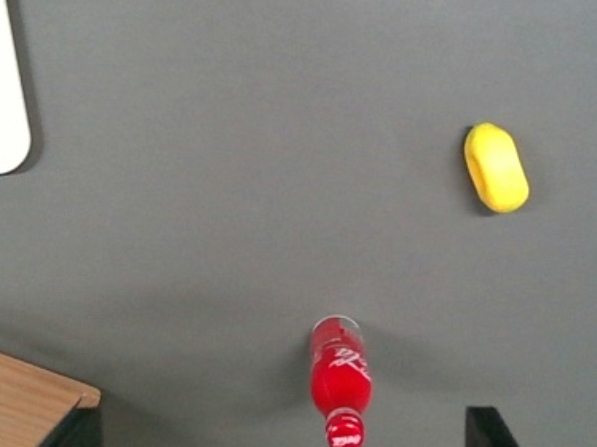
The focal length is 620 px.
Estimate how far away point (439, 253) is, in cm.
61.0
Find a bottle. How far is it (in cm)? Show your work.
Position in the image: (340, 383)
Edges: (310, 385), (372, 385)
Size in pixels = 372 - 310 = 62 px
True size ≈ 5.3 cm
Depth = focal length × true size / size in pixels = 620 × 5.3 / 62 = 53.0 cm
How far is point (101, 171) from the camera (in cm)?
58.4
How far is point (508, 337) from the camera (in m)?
0.630
